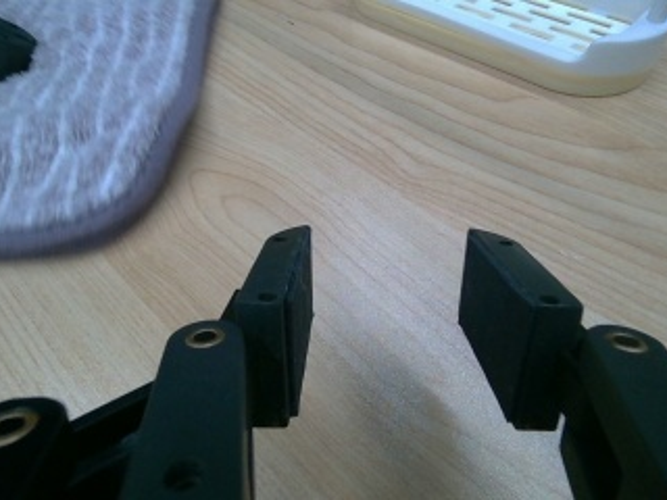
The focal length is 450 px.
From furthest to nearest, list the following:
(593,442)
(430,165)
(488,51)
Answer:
(488,51), (430,165), (593,442)

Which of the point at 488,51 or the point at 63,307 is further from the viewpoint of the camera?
the point at 488,51

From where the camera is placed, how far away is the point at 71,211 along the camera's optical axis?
0.553 feet

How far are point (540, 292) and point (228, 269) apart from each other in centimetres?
10.8

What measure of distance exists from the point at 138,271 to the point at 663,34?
0.737 feet

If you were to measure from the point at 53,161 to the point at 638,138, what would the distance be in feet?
0.769

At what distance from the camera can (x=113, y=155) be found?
7.23 inches

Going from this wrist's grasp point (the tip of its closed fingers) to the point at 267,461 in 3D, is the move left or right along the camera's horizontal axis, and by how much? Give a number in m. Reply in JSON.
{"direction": "left", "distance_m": 0.030}

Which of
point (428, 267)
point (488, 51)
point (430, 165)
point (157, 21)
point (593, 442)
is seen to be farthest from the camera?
point (157, 21)

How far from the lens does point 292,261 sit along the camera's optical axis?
3.45 inches

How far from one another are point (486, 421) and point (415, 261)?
0.054 meters

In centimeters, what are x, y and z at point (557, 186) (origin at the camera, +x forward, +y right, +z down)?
(16.5, 8.3, -2.4)

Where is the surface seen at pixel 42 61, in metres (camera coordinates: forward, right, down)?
(0.225, -0.142, -0.092)

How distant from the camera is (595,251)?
146 millimetres

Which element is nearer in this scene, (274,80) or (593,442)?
(593,442)

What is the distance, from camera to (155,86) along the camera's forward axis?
0.213 m

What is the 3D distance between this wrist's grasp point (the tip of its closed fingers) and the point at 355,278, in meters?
0.037

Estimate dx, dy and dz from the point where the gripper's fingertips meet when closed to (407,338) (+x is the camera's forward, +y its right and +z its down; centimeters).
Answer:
(2.2, 0.9, 2.0)

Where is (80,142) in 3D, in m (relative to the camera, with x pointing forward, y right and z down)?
(0.188, -0.103, -0.044)

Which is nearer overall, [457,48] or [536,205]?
[536,205]

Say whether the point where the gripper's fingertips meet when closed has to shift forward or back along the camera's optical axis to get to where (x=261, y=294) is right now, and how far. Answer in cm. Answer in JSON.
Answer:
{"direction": "back", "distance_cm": 3.6}

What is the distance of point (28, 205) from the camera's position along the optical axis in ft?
0.562

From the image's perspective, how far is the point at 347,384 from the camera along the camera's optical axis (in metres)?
0.127

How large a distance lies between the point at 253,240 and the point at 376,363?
0.205 ft

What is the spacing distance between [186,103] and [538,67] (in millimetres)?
160

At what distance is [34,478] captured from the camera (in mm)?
50

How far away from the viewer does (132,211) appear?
17.5 cm
